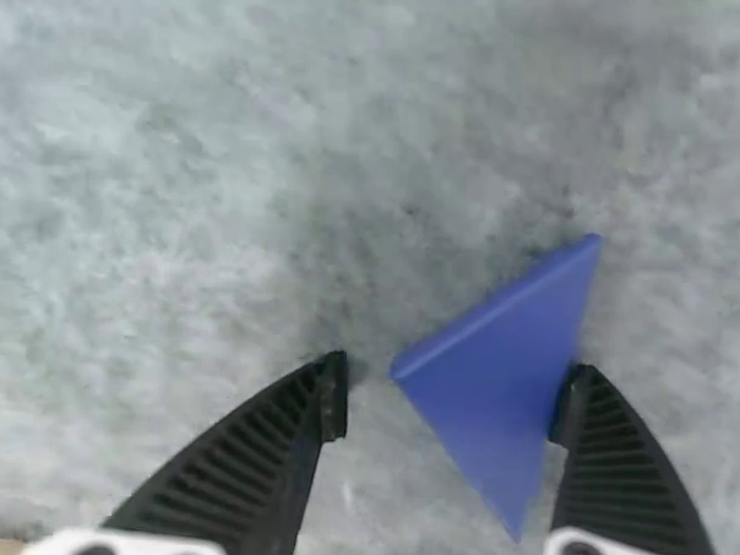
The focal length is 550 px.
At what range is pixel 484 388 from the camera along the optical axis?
0.111 meters

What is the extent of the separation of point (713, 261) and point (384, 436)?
0.257 ft

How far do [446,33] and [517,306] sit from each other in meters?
0.053

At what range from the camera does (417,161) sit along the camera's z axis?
10.7cm

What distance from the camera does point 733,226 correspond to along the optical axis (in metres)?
0.111

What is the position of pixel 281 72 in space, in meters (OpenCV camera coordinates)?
(-0.016, -0.038, 0.103)

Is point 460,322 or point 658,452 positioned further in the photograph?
point 460,322

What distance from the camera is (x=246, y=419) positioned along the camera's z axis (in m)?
0.099

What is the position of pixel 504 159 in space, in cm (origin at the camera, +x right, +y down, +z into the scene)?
(2.6, -2.3, 10.8)

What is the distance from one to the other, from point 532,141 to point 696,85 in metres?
0.032

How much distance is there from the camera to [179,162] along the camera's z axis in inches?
4.24

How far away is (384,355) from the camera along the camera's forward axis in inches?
4.63

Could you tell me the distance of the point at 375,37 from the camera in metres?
0.102

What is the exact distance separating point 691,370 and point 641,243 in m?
0.031

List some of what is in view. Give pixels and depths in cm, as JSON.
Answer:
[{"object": "dark blue triangle", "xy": [501, 377], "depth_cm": 11.1}]

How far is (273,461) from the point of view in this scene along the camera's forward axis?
93 mm

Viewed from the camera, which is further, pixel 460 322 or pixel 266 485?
pixel 460 322
